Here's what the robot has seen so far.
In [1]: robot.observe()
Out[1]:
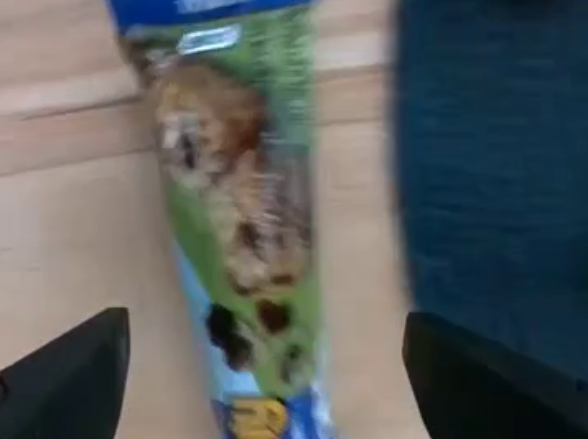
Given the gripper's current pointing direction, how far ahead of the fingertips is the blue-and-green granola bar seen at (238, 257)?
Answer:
About 11 mm
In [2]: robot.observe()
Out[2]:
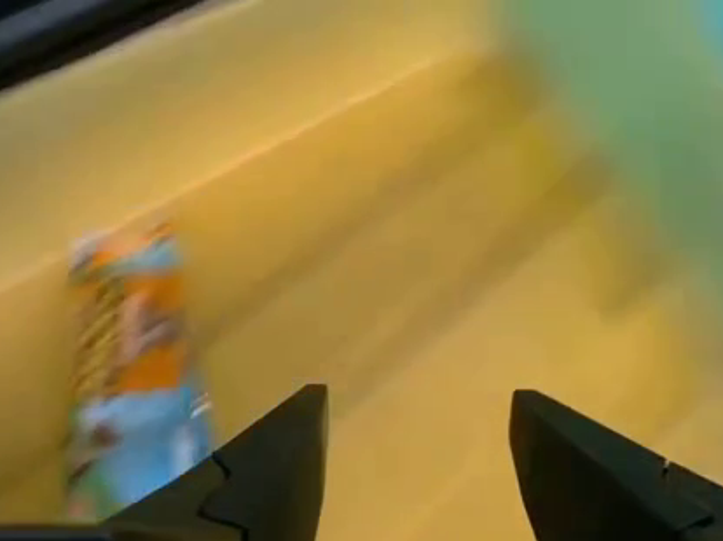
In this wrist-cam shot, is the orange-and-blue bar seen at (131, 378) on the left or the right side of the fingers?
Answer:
Left
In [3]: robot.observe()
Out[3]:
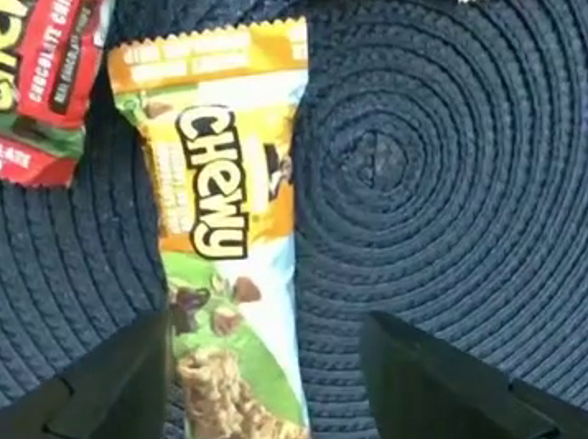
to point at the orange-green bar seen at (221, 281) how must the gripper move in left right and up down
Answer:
12 mm to the left, 3 mm up
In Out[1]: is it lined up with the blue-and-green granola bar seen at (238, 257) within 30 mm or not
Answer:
Yep
